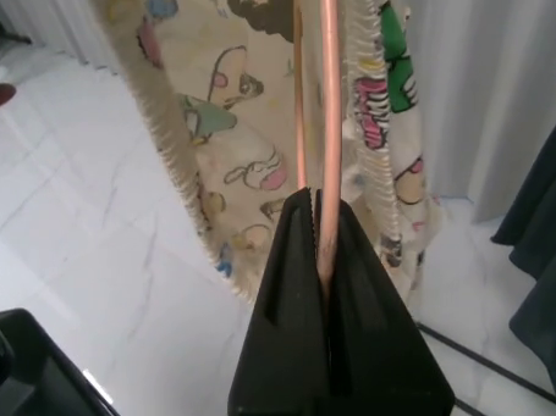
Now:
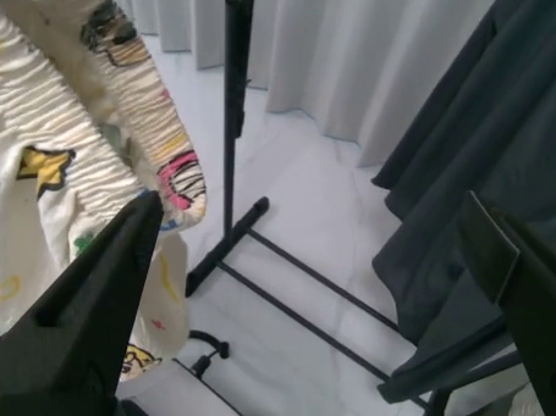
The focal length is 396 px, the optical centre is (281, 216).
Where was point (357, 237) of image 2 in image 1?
[485, 297]
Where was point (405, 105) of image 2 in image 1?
[514, 156]
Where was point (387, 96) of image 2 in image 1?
[494, 150]
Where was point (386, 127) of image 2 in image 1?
[497, 180]
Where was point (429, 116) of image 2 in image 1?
[547, 169]
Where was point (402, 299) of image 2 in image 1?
[555, 366]
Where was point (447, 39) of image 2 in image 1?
[550, 86]
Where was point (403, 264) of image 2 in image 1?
[547, 325]
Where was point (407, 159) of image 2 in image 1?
[530, 214]
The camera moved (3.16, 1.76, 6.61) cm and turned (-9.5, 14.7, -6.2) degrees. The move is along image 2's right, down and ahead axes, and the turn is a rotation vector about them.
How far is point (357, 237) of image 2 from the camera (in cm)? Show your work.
Match in image 1: (485, 297)
Lens distortion: small
Without the rotation = (485, 297) rotated by (9.5, -14.7, 6.2) degrees = (361, 240)
Shift in x = 361 - 357 = 4 px, too small to triangulate
Depth ≈ 128.5 cm
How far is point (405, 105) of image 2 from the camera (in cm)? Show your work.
Match in image 1: (514, 156)
Lens distortion: small
Without the rotation = (514, 156) rotated by (9.5, -14.7, 6.2) degrees = (406, 116)
Shift in y = 116 - 105 = 11 px
Pixels from centre = 116 - 216 = -100 px
Depth = (focal length · move down - pixels from centre · move ahead) / shift = (396 · 1.76 - (-100) · 6.61) / 11 = (696.96 - (-661)) / 11 = 1357.96 / 11 = 123.5 cm
